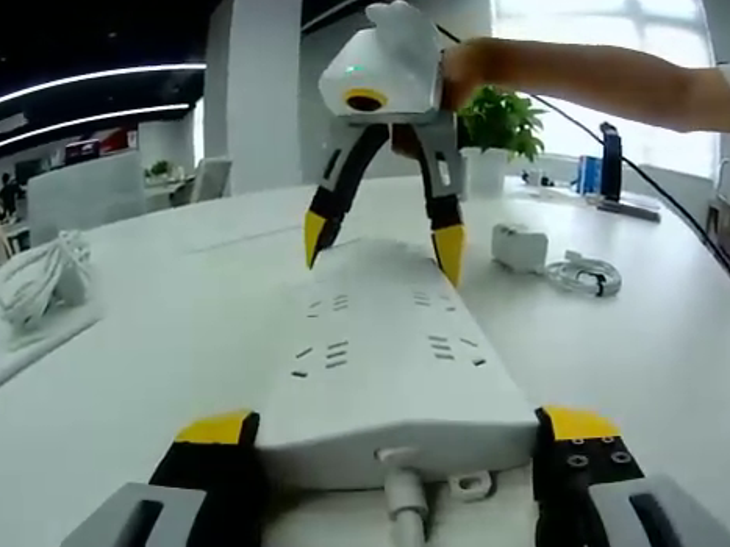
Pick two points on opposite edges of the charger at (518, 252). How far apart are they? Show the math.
Actual span ≈ 3.9 cm
Edges: (515, 272), (522, 227)
Span in the image = sqrt((522 - 515)^2 + (272 - 227)^2) = 46 px
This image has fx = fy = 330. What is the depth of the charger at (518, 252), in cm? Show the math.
Distance from the camera = focal length * actual span / span in the image = 330 * 3.9 / 46 = 28.0 cm
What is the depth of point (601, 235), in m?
0.428
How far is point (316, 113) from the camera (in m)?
3.459
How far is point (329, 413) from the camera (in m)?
0.089
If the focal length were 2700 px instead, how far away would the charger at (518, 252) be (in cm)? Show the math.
Distance from the camera = focal length * actual span / span in the image = 2700 * 3.9 / 46 = 228.9 cm
